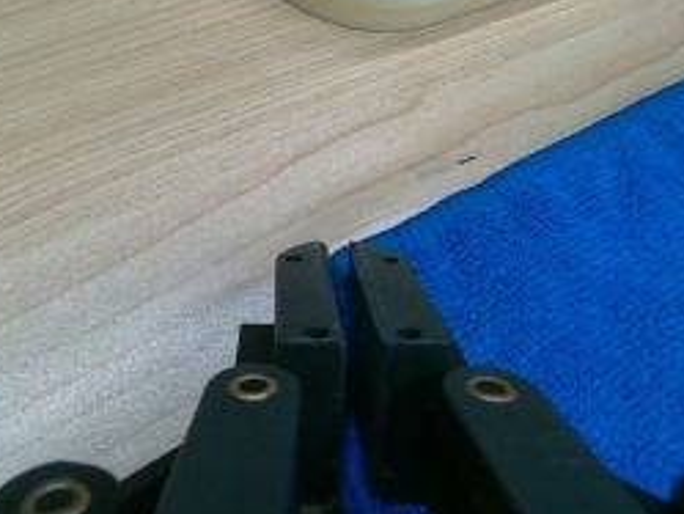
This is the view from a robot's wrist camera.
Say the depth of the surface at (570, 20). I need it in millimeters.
187 mm
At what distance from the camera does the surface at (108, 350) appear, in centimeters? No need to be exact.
10 cm
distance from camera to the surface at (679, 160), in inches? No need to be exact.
6 in
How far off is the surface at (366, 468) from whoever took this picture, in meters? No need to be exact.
0.08 m
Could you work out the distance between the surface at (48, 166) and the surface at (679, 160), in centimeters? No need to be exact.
15 cm
